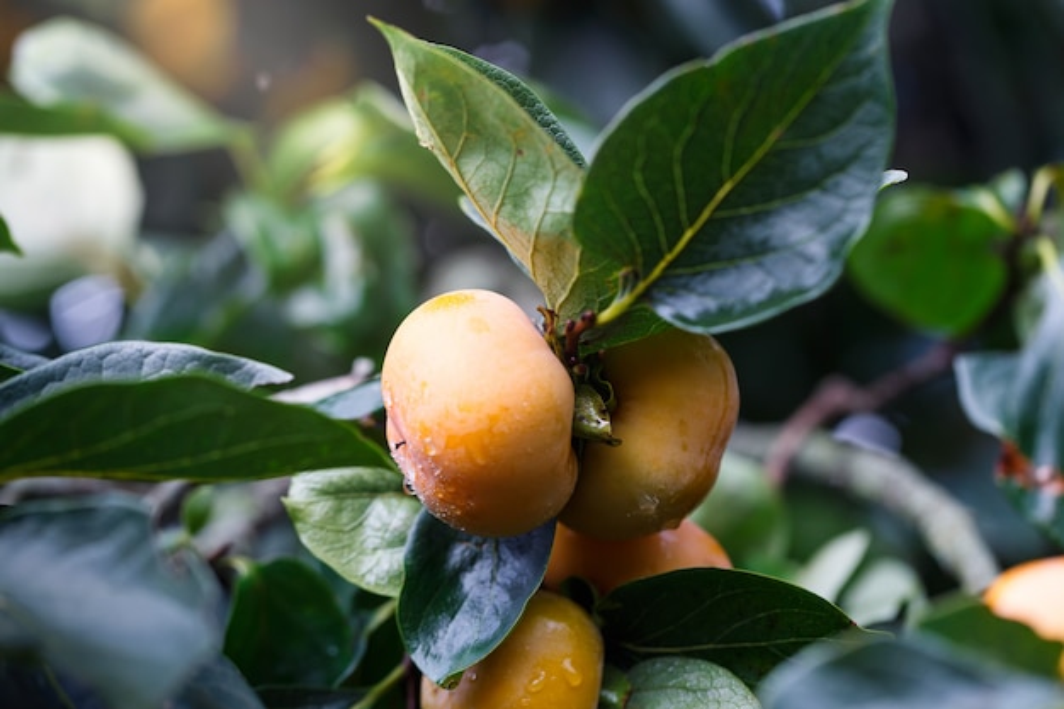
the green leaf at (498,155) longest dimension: 9.0 centimeters.
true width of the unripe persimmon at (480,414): 6.2 centimeters.
